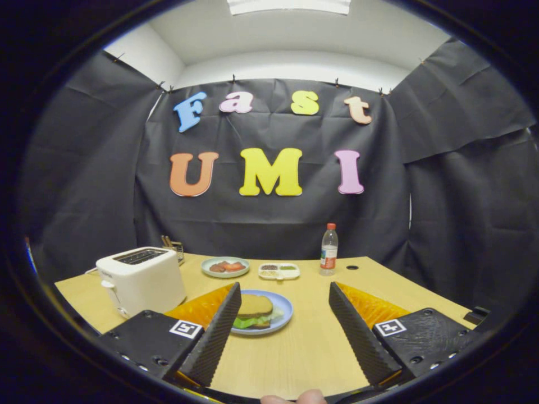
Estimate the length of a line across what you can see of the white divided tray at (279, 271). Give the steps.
Real size ≈ 16.5 cm
Opposite edges: (257, 271), (300, 271)
Apparent size = 300 - 257 = 43 px
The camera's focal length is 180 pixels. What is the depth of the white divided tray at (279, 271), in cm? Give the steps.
Distance = focal length · real size / apparent size = 180 · 16.5 / 43 = 69.1 cm
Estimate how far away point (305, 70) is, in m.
1.05
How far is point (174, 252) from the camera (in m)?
0.37
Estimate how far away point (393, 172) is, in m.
1.05
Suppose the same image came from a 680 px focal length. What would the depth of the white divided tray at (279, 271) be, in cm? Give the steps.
Distance = focal length · real size / apparent size = 680 · 16.5 / 43 = 260.9 cm
